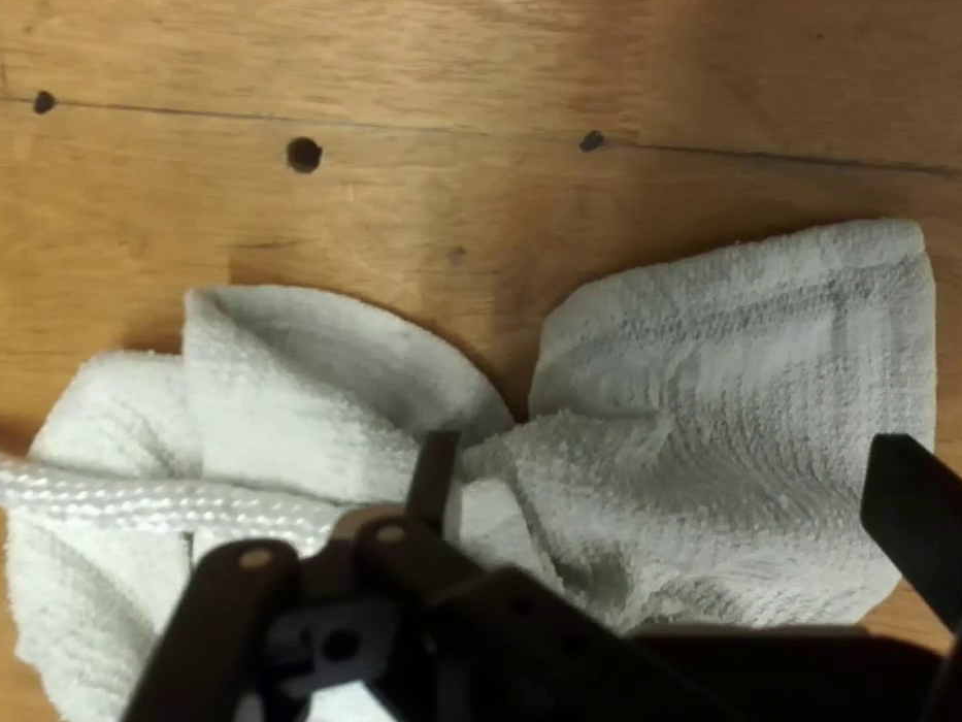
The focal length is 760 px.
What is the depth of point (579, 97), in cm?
19.6
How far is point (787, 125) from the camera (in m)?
0.196
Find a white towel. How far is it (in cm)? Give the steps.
Pixel: (732, 362)
Edges: (10, 525), (933, 400)
Size in the image = √((933 - 10)² + (525 - 400)²) = 931 px
Real size ≈ 26.0 cm
Depth = focal length · real size / size in the image = 760 · 26.0 / 931 = 21.2 cm
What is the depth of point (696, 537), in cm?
19.8
